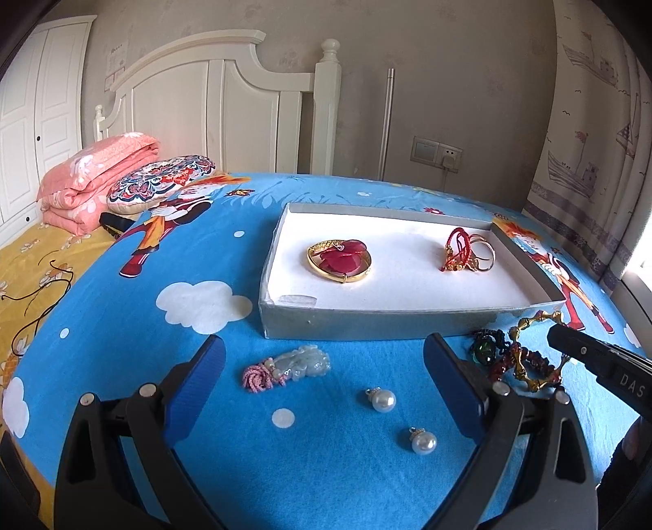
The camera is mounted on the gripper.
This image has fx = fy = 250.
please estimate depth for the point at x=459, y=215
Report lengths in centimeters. 40.4 cm
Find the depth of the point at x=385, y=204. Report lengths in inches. 15.8 in
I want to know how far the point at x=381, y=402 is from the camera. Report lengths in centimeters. 12.3 cm
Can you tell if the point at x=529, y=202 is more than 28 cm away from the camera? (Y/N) Y
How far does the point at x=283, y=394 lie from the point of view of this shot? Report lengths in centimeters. 13.3 cm
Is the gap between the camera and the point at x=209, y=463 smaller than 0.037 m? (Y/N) N
